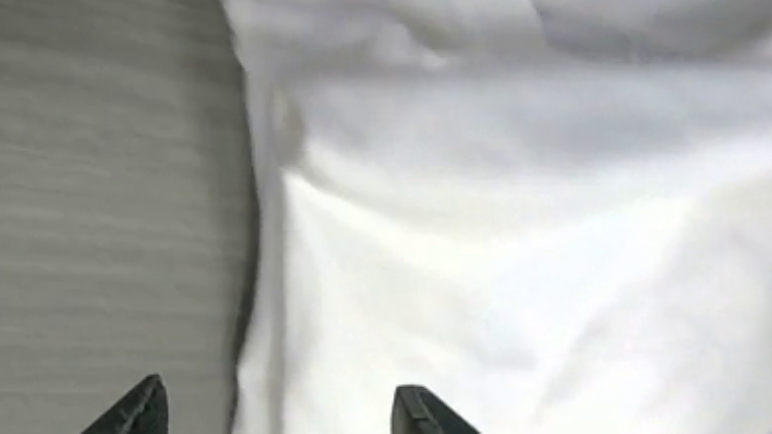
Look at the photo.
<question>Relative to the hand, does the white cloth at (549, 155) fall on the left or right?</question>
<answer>Right.</answer>
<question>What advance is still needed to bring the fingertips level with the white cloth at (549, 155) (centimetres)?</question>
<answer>9.4 cm.</answer>
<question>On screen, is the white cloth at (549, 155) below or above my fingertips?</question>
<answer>Above.</answer>
